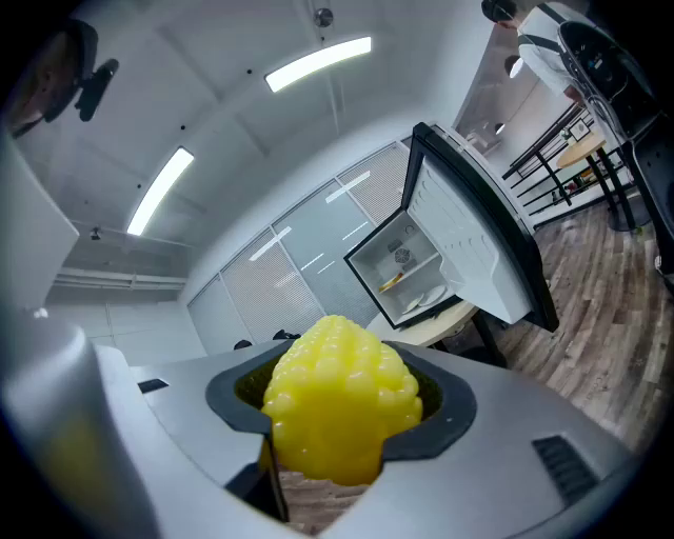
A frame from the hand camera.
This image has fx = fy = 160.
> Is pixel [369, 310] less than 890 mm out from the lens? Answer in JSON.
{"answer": false}
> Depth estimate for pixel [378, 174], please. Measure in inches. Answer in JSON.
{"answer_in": 75.5}
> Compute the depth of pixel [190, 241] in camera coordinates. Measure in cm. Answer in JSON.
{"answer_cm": 231.6}
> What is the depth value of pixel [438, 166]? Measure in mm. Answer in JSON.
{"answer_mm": 232}
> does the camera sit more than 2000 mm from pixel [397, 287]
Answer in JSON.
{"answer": false}
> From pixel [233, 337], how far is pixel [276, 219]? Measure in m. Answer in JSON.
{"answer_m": 1.843}
